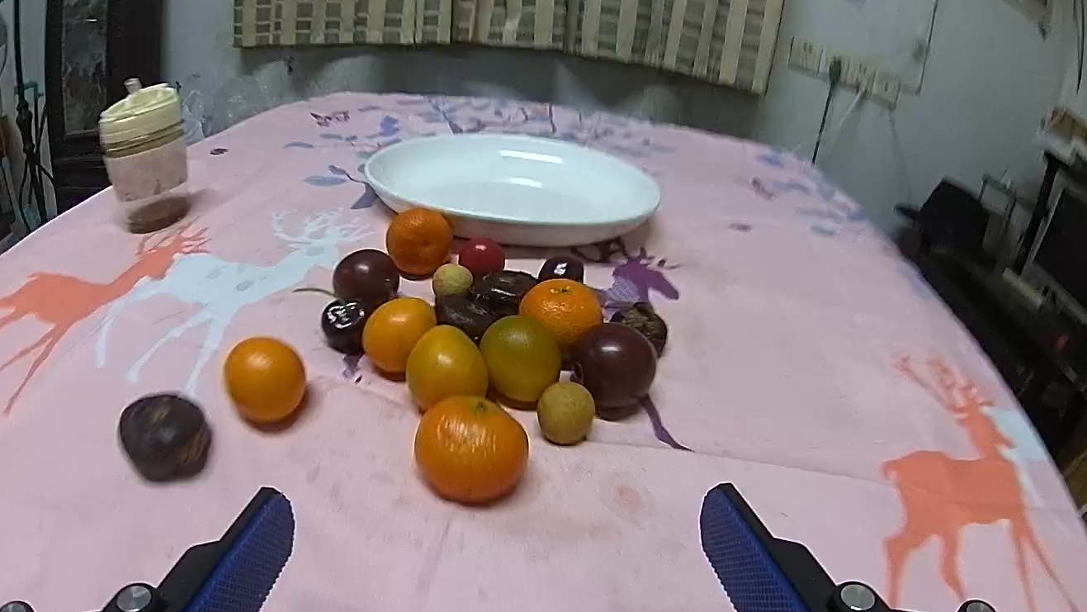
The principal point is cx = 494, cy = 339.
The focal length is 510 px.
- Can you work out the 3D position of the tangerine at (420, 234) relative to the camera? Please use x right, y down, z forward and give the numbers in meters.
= -0.050, -0.072, 0.315
